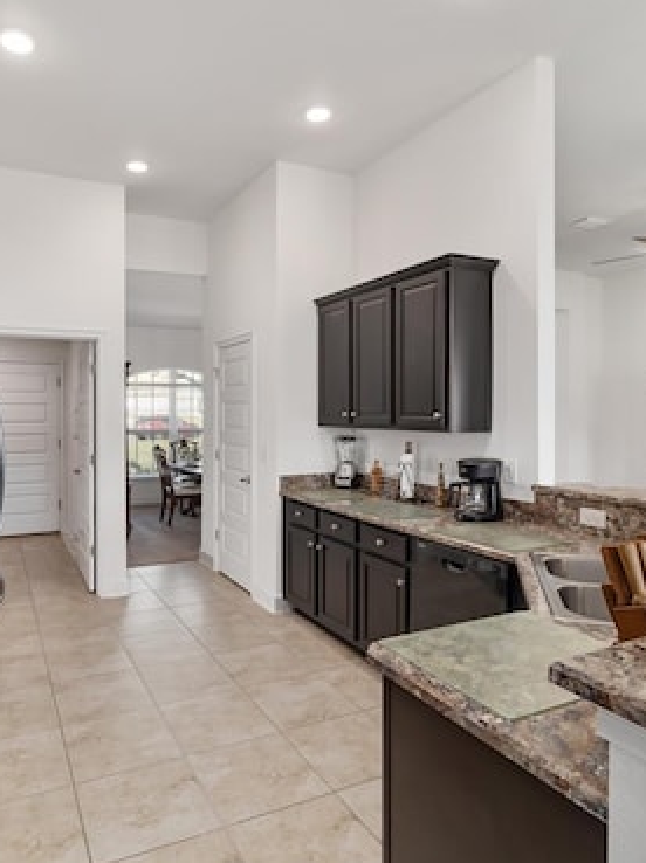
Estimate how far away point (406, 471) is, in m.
3.89
